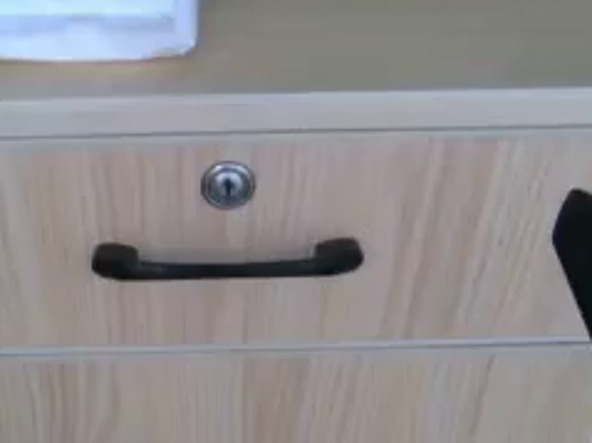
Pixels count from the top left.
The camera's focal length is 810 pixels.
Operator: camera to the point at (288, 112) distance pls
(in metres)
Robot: 0.29
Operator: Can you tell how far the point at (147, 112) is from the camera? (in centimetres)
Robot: 28
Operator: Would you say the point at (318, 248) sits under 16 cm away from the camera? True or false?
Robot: false
